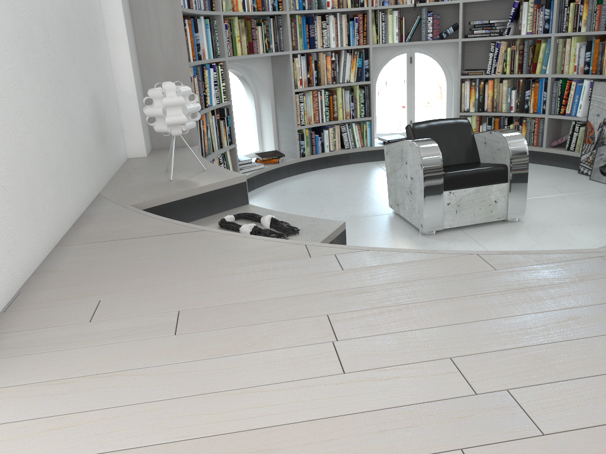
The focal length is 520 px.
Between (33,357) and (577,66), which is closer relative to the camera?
(33,357)

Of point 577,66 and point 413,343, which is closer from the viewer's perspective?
point 413,343

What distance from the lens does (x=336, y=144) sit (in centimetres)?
587

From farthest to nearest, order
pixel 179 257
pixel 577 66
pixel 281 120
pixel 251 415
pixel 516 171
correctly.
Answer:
pixel 281 120
pixel 577 66
pixel 516 171
pixel 179 257
pixel 251 415

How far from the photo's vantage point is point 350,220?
13.6ft

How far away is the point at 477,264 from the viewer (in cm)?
163

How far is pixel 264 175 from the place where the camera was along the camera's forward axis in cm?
533

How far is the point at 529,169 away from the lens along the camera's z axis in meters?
5.25

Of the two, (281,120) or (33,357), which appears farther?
(281,120)

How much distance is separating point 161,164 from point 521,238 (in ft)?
8.05

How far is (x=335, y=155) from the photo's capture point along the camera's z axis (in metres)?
5.86

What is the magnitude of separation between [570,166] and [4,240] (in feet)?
16.5

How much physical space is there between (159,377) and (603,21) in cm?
498

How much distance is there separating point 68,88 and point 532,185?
3919 mm

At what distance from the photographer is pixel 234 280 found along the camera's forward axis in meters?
1.64

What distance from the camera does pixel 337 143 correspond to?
19.2 ft

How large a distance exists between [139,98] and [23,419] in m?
2.85

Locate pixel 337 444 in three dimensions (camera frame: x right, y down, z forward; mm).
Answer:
(63, 425, 956)

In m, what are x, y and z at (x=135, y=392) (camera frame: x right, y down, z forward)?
(-0.36, 0.39, 1.14)

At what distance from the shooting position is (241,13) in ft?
15.6

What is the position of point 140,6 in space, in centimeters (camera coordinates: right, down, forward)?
(-111, -140, 359)

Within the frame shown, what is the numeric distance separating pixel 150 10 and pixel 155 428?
3.23 meters

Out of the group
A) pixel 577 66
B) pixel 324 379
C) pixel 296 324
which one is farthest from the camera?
pixel 577 66
